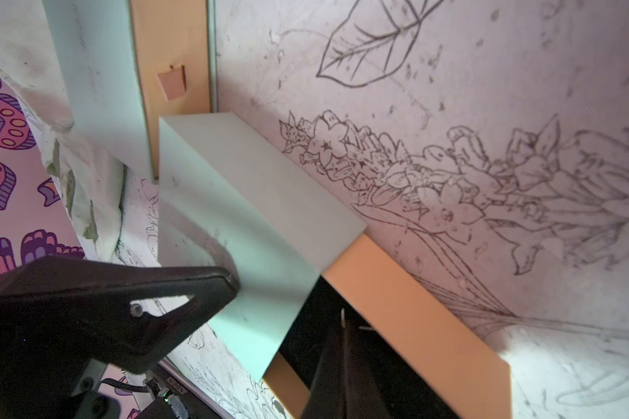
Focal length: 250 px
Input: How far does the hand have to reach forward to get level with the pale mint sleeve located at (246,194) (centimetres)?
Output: 1.7 centimetres.
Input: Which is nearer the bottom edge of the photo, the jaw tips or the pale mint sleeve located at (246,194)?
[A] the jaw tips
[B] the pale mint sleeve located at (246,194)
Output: [A]
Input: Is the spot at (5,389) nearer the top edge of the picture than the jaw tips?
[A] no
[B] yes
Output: [A]
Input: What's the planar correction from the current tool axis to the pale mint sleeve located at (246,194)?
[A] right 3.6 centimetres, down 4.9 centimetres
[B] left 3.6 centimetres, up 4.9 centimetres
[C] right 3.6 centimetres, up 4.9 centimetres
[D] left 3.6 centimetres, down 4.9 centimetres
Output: [B]
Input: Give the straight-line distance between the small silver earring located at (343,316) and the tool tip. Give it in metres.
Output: 0.007 metres.
